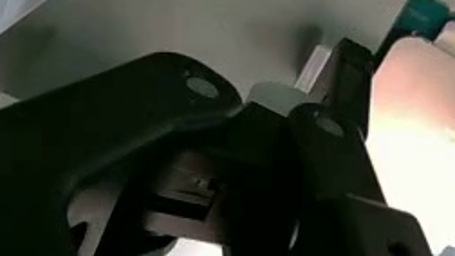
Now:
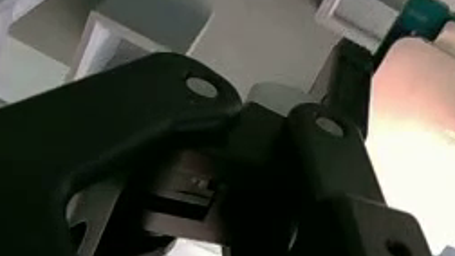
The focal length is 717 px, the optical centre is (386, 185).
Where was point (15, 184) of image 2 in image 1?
on the gripper
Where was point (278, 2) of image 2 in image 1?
[248, 67]
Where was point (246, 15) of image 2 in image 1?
hidden
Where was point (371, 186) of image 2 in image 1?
on the gripper
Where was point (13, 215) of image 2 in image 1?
on the gripper
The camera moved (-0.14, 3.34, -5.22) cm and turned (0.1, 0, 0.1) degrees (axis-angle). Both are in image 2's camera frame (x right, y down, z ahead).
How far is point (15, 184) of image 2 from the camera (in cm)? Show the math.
In image 1: it moves with the camera, so can't triangulate
Depth ≈ 7.6 cm
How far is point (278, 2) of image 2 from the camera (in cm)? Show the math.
In image 1: (248, 67)
Lens distortion: small
Corrected for the turn = (248, 67) rotated by (-0.1, 0, -0.1) degrees = (248, 69)
Shift in y = 69 − 2 = 67 px
Pixels from centre = 69 − 185 = -116 px
Depth = (focal length × move down − pixels from centre × move ahead) ÷ shift = (717 × 3.34 − (-116) × (-5.22)) ÷ 67 = (2394.78 − 605.52) ÷ 67 = 1789.26 ÷ 67 = 26.7 cm
